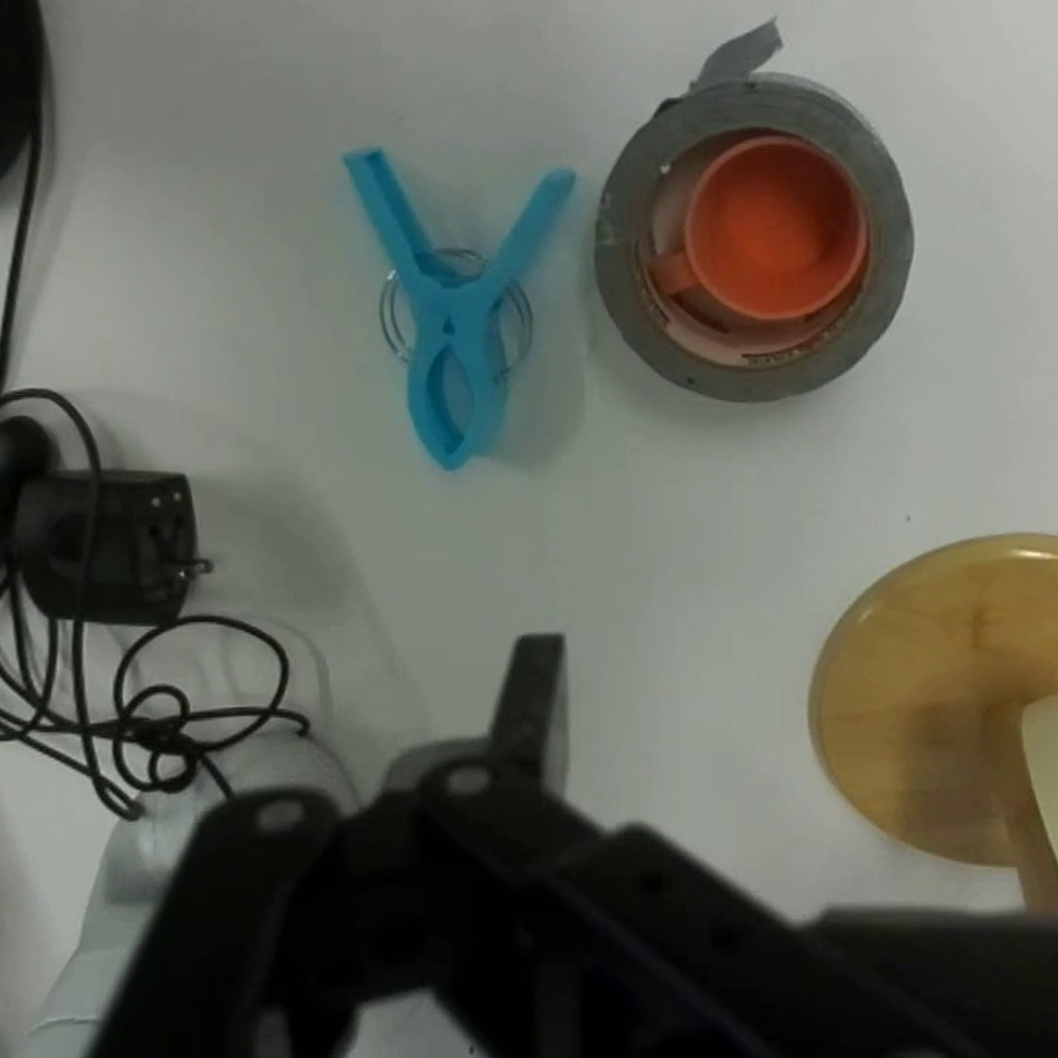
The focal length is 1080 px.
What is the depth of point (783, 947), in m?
0.08
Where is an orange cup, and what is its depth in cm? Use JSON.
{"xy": [773, 254], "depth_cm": 38.2}
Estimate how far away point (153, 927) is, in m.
0.09
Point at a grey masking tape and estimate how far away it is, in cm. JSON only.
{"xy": [760, 100], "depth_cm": 32.1}
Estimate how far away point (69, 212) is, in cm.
42.4
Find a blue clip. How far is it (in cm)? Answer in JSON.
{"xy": [453, 299], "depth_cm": 39.3}
